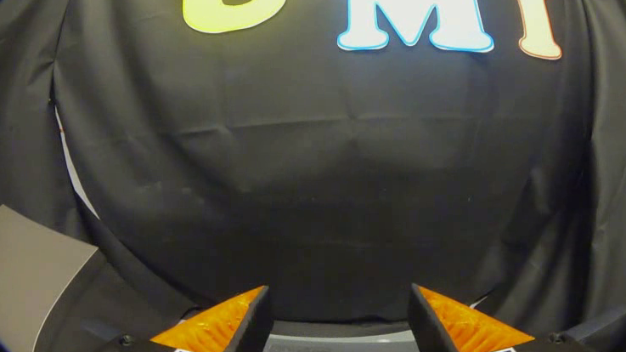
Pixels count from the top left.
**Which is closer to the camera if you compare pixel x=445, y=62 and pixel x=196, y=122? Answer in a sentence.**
It's pixel x=445, y=62.

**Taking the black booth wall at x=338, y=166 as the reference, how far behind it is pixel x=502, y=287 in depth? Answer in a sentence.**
Pixel x=502, y=287 is 151mm farther back.

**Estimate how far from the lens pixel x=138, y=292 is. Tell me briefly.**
810mm from the camera.

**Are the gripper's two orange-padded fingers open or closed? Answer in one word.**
Open

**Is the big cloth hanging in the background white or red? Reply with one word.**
Black

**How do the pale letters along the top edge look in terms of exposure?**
Very bright, partly washed out

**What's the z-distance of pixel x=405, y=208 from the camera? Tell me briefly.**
Looks like 703mm.

